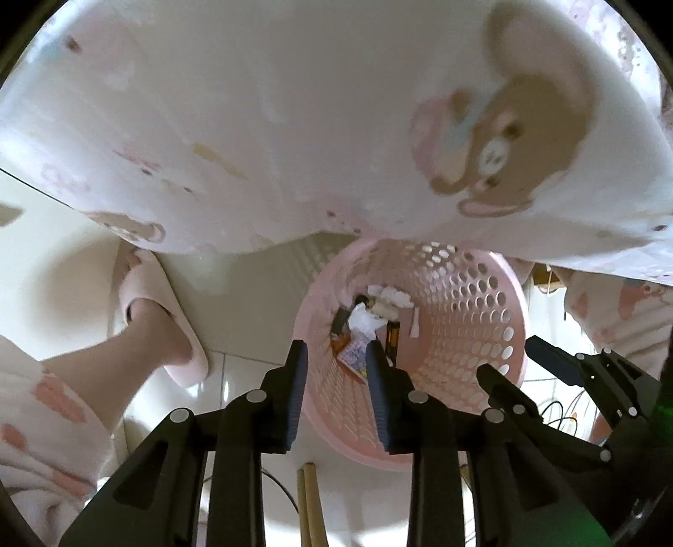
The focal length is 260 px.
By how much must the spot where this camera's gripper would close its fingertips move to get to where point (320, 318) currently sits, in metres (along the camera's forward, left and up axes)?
(0.124, 0.014, -0.003)

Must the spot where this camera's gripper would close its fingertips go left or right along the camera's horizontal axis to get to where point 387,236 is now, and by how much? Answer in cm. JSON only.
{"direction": "right", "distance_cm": 3.6}

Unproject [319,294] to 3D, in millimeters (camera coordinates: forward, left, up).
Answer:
(209, 13, -11)

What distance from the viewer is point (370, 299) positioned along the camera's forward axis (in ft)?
1.373

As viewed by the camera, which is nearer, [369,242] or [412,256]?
[369,242]

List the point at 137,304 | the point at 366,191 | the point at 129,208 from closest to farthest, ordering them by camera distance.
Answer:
the point at 366,191
the point at 129,208
the point at 137,304

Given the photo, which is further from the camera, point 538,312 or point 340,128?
point 538,312

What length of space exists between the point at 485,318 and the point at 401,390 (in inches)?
9.97

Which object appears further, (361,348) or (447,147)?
(361,348)

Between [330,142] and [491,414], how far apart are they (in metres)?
0.099

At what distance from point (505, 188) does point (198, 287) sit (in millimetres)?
458

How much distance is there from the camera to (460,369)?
31.2 cm

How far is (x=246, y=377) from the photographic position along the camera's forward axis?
40.5 centimetres

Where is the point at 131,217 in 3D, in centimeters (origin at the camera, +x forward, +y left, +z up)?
(15.9, 16.8, 5.2)

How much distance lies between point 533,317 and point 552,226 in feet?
1.600

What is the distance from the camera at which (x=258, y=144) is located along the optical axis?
76mm

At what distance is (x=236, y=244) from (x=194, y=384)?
288mm

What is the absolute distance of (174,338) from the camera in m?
0.352

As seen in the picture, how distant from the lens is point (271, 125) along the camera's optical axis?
0.211 feet

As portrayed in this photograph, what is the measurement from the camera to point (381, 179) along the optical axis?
0.305 feet

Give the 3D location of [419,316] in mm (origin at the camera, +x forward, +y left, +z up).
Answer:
(425, -146, -60)

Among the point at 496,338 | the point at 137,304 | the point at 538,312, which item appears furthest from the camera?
the point at 538,312

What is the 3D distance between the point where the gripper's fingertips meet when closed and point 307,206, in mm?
77

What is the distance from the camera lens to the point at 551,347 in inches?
4.94

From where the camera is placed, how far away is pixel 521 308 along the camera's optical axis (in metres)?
0.219

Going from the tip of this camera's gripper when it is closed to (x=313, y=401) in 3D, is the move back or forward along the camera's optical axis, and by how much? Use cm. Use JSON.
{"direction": "forward", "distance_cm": 7.3}

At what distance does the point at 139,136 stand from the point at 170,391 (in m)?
0.488
